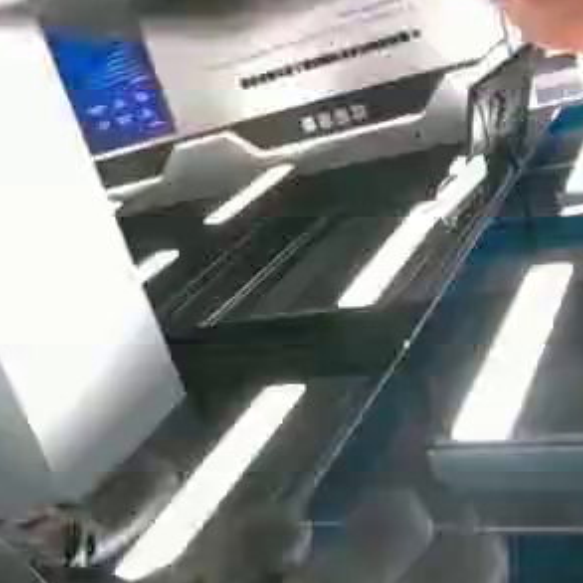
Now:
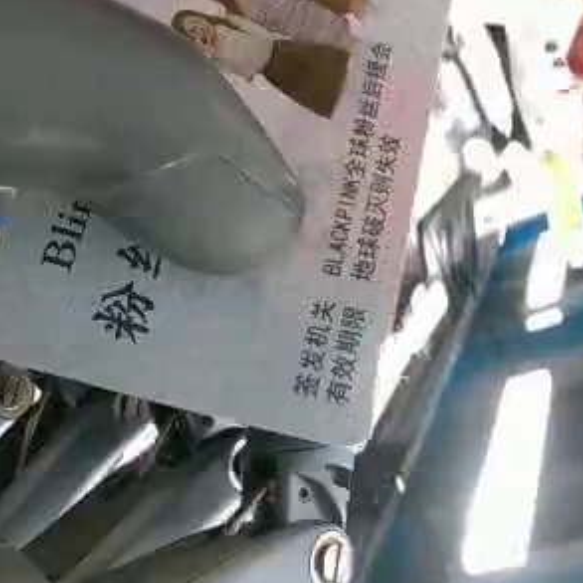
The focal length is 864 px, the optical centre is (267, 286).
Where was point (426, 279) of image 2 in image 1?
[469, 149]
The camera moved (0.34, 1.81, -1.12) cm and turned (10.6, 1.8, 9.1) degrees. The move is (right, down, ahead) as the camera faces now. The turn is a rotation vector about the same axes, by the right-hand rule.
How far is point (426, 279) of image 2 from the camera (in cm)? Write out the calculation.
In image 1: (469, 149)
Lens distortion: small
Corrected for the turn = (469, 149) rotated by (-10.6, -1.8, -9.1) degrees = (427, 282)
Disparity in y = 282 - 279 = 3 px, too small to triangulate
Depth by eye ≈ 451.3 cm
